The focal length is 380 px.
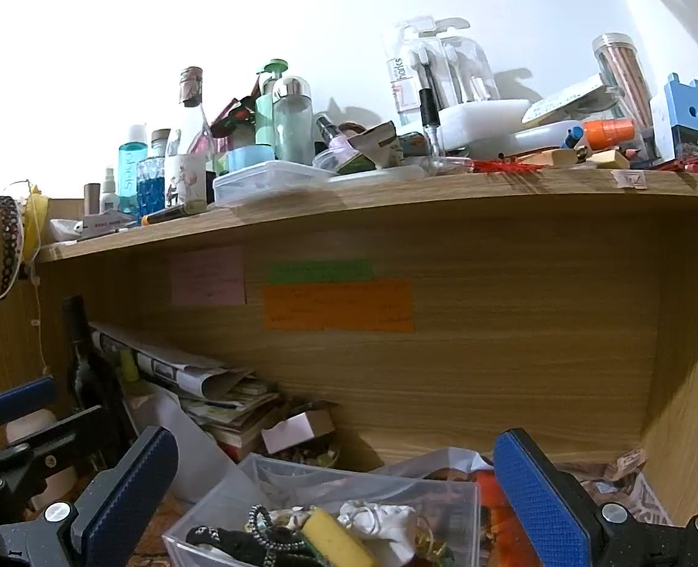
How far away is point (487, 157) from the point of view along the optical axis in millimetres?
252

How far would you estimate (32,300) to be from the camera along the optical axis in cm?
38.6

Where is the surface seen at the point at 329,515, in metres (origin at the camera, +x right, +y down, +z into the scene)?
(-0.014, 0.171, 0.244)

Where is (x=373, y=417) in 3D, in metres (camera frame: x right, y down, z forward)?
(0.034, 0.178, 0.484)

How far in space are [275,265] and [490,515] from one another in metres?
0.42

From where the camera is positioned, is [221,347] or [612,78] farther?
[221,347]

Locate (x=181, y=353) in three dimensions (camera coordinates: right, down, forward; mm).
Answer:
(-226, 91, 468)

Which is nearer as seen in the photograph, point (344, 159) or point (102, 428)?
point (102, 428)

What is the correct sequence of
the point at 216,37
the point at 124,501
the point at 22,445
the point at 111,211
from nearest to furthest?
the point at 124,501
the point at 22,445
the point at 111,211
the point at 216,37

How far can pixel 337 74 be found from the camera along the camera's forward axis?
1.526 ft

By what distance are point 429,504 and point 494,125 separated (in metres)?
0.40

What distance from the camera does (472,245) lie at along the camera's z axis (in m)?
0.42

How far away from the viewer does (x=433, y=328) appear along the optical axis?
44.7 cm

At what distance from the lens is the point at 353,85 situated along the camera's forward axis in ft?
1.50

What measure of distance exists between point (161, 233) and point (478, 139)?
0.858ft

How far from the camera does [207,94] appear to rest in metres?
0.54

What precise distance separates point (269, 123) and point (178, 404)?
1.167 feet

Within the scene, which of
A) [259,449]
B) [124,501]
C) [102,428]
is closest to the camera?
[124,501]

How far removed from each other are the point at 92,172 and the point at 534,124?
79.0cm

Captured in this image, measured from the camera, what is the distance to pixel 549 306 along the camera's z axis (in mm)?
395

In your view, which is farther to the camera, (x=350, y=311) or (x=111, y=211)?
(x=350, y=311)

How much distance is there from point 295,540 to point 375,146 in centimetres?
30.6

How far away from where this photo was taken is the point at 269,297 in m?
0.52
